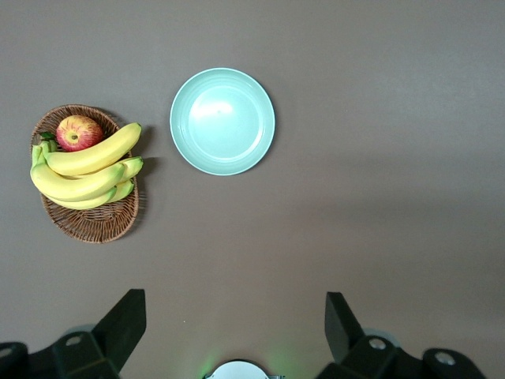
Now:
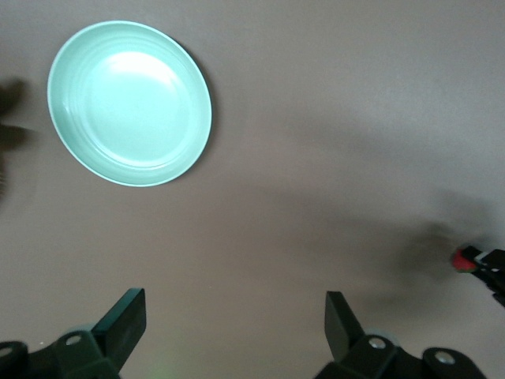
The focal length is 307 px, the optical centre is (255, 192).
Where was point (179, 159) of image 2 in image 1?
[260, 150]
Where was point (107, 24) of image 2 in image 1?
[202, 73]
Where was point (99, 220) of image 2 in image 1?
[211, 211]
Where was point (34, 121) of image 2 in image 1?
[161, 151]
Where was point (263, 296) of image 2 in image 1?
[344, 247]
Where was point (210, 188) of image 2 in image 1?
[284, 167]
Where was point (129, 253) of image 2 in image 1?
[235, 232]
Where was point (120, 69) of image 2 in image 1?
[211, 100]
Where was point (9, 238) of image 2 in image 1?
[152, 240]
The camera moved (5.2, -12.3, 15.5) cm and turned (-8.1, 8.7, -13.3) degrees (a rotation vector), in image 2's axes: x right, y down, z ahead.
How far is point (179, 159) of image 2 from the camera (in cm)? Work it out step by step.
Same point in image 1: (260, 150)
Lens distortion: small
Corrected for the turn = (260, 150) rotated by (8.1, -8.7, 13.3) degrees = (228, 101)
Parallax in y = 101 − 159 = -58 px
Pixels from centre = 101 − 192 = -91 px
Depth = (focal length × move down − pixels from centre × move ahead) / parallax = (307 × (-12.3) − (-91) × 15.5) / (-58) = (-3776.1 − (-1410.5)) / (-58) = -2365.6 / (-58) = 40.8 cm
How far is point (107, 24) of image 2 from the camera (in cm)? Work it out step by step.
Same point in image 1: (202, 73)
Lens distortion: small
Corrected for the turn = (202, 73) rotated by (8.1, -8.7, 13.3) degrees = (185, -1)
Parallax in x = 185 − 107 = 78 px
Pixels from centre = 185 − 255 = -70 px
Depth = (focal length × move right − pixels from centre × move ahead) / parallax = (307 × 5.2 − (-70) × 15.5) / 78 = (1596.4 − (-1085)) / 78 = 2681.4 / 78 = 34.4 cm
